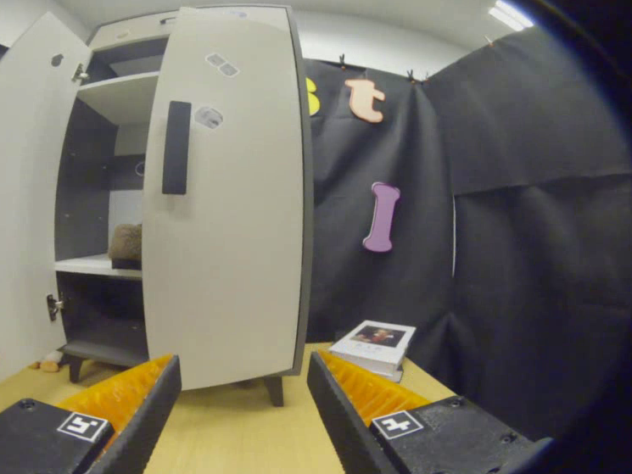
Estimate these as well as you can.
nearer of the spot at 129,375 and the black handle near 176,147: The spot at 129,375
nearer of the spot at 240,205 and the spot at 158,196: The spot at 158,196
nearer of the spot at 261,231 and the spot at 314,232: The spot at 261,231
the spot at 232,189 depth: 0.372 m
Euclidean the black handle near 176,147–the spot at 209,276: 0.205 m
